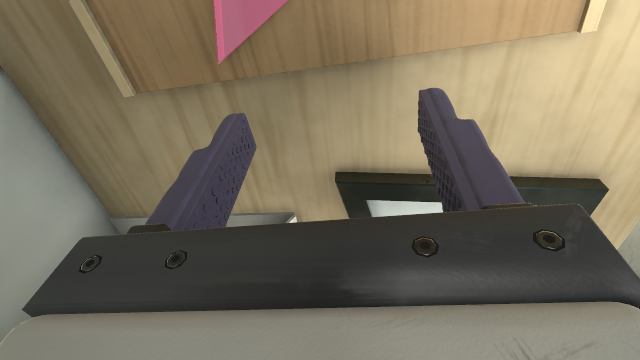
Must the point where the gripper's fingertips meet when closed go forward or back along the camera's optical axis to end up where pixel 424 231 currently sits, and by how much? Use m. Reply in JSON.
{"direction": "back", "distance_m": 0.088}

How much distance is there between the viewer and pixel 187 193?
106 mm

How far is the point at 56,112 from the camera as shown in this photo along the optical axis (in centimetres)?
25.3

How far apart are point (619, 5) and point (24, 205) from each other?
16.49 inches

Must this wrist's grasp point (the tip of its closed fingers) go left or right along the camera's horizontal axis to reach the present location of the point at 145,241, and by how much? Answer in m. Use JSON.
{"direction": "left", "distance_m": 0.045}

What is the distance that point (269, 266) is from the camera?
0.202 feet

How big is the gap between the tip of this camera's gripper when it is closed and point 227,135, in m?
0.05

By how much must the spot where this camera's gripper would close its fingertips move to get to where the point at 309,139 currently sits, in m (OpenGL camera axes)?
(-0.013, 0.004, -0.101)

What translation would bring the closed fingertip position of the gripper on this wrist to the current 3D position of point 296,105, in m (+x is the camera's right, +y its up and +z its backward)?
(-0.022, 0.026, -0.083)

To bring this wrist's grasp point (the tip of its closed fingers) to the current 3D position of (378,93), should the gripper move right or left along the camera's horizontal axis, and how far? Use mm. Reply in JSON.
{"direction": "right", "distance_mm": 36}

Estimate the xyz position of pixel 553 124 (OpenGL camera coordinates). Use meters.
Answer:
(0.166, 0.040, -0.228)

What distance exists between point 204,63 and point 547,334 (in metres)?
0.22

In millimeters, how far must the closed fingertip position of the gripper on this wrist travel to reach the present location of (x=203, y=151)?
59

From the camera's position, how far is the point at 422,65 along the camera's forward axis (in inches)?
8.22

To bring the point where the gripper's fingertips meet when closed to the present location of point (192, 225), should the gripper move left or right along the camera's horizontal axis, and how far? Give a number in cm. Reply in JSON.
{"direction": "left", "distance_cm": 4.5}

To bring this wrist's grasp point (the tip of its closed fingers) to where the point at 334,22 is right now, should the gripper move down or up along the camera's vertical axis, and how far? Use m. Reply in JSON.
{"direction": "up", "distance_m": 0.065}

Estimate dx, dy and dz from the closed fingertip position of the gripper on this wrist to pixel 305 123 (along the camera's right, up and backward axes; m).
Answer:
(-0.016, 0.015, -0.092)

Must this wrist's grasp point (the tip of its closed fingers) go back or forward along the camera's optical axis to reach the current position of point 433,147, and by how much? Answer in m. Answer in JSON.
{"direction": "back", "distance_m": 0.036}

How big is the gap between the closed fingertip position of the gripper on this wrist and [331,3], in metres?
0.08

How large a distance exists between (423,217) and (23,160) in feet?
1.02
